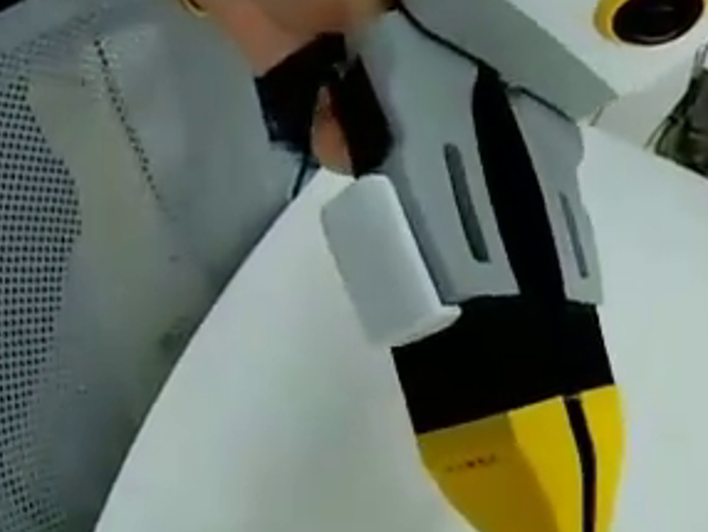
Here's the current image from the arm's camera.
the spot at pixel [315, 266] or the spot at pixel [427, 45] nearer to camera The spot at pixel [427, 45]
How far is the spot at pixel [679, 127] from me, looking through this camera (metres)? 1.969 m
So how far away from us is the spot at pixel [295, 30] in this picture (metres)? 0.138 m
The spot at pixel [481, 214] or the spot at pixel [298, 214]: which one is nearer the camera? The spot at pixel [481, 214]
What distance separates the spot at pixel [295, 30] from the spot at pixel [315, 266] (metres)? 0.166 m
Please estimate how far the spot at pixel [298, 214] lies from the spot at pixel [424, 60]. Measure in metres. 0.222 m
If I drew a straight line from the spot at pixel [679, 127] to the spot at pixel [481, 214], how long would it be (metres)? 2.398 m
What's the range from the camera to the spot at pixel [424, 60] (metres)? 0.106 m
